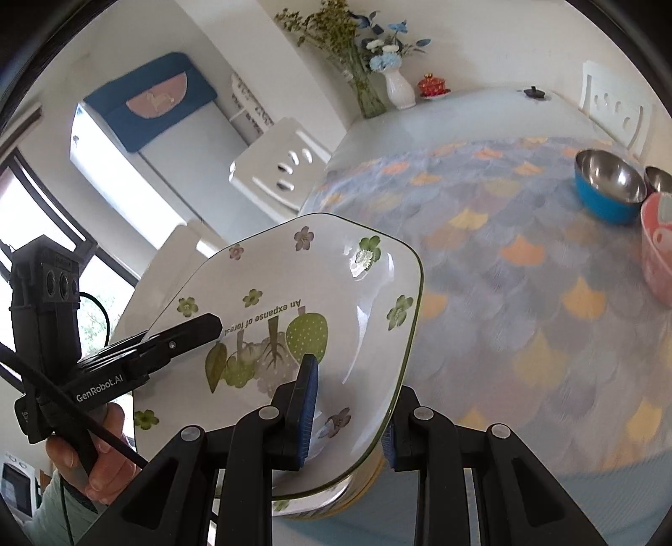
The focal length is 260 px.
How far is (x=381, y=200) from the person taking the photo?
1.377 feet

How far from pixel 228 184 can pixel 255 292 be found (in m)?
1.059

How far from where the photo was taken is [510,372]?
18.8cm

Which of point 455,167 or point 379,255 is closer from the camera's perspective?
point 379,255

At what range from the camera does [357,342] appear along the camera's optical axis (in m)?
0.129

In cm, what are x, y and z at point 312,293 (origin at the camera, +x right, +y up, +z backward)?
(-1.6, 0.3, -16.3)

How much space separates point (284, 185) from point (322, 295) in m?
0.582

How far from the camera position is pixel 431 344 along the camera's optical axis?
243 millimetres

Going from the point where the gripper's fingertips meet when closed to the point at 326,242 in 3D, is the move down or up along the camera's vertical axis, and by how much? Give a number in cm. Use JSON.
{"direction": "up", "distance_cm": 7.3}

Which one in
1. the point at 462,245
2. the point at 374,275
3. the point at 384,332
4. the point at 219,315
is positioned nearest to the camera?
the point at 384,332

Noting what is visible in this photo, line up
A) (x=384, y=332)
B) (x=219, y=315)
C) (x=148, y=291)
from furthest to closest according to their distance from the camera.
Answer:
(x=148, y=291), (x=219, y=315), (x=384, y=332)

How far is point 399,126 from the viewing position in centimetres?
61.4

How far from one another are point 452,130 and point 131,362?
0.690 m

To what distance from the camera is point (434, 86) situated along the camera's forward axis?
23.85 inches

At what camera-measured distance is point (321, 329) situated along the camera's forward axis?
0.482ft

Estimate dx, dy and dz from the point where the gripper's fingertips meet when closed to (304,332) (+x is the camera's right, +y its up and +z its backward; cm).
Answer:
(-2.1, 1.6, -2.3)

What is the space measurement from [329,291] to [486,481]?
0.129 metres

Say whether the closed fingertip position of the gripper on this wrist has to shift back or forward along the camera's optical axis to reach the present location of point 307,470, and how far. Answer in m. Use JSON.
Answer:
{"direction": "back", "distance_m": 0.046}

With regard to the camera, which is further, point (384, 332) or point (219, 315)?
point (219, 315)

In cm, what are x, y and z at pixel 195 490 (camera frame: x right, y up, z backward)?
(-3.8, -5.1, -4.6)

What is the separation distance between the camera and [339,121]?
74.7 cm

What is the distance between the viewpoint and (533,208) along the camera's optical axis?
263mm

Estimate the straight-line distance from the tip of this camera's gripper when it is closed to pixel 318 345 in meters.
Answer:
0.021

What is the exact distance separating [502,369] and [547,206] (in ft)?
0.798

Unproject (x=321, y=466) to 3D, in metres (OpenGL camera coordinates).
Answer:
(-0.006, -0.065, -0.084)

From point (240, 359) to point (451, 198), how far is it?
356 millimetres

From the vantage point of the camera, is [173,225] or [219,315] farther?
[173,225]
